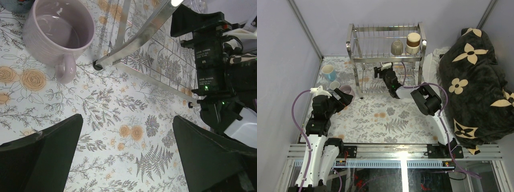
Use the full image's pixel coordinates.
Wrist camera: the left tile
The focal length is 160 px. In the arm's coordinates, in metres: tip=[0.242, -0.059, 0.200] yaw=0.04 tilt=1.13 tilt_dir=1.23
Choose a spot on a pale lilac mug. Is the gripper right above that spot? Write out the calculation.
Pale lilac mug: pixel (58, 34)
Spot straight below the gripper: (65, 117)
Error right in the picture: about -0.023 m
Error up in the picture: about 0.158 m
Picture right, in the arm's axes = (cos(yaw), sin(yaw)) = (cos(0.04), sin(0.04)) = (0.999, 0.040)
Picture up, in the arm's axes = (-sin(yaw), cos(yaw)) = (-0.040, 0.999)
Move = error right * picture right + error up * picture up = -0.023 * (0.999, 0.040) + 0.158 * (-0.040, 0.999) = (-0.029, 0.157) m
New position = tip + move = (0.242, -0.059) + (-0.029, 0.157) = (0.213, 0.098) m
Length of the move = sqrt((-0.029)^2 + 0.157^2) = 0.160 m
Lined up (within 0.02 m)? 0.160 >= 0.02, so no
